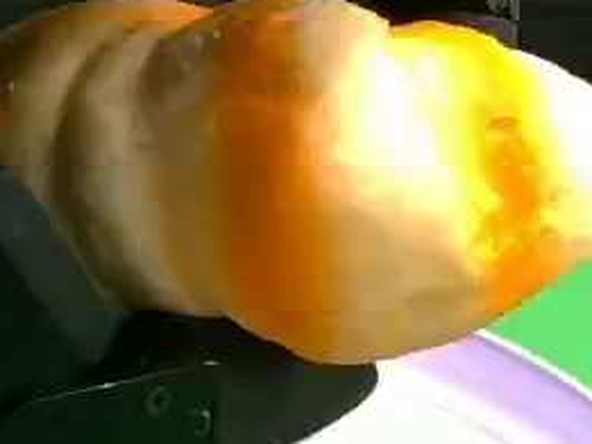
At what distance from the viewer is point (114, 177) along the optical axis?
0.094 m

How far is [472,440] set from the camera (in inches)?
9.49

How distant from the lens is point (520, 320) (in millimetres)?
308

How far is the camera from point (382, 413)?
0.814 ft

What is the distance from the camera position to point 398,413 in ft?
0.815

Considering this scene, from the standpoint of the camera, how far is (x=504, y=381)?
24.8 cm
